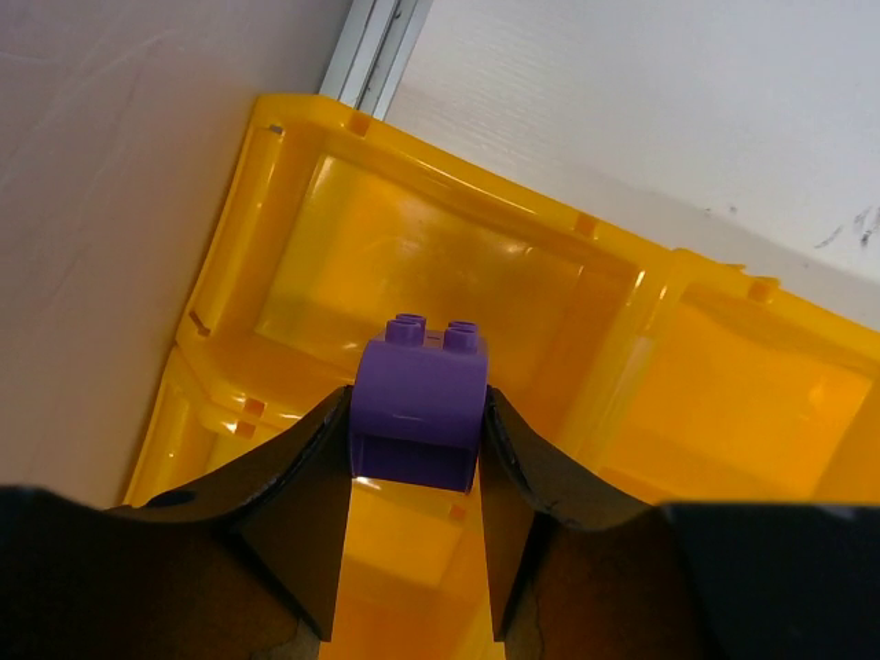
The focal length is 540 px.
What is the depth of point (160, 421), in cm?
24.6
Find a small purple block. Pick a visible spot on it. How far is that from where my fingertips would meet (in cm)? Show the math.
Where the fingertips would meet: at (416, 397), depth ≈ 14.9 cm
Small purple block: at (420, 384), depth ≈ 13.2 cm
Forward = object depth - fingertip depth = 13.2 - 14.9 = -1.7 cm
Right of the fingertips ≈ 0.1 cm
Down from the fingertips ≈ -0.5 cm
Straight-line distance = √(forward² + right² + down²) = √((-1.7)² + 0.1² + (-0.5)²) = 1.8 cm
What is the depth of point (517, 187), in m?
0.20
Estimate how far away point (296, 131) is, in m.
0.22
